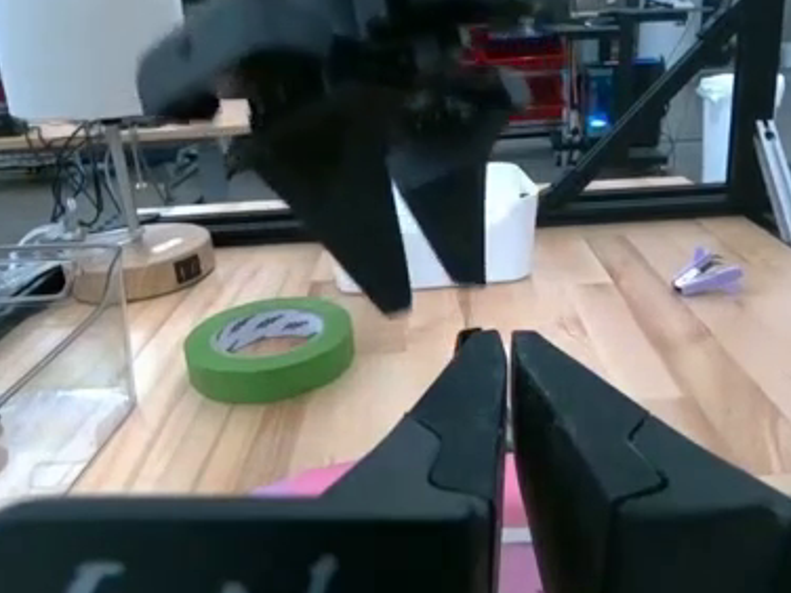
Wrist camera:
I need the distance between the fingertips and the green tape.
37.8 centimetres.

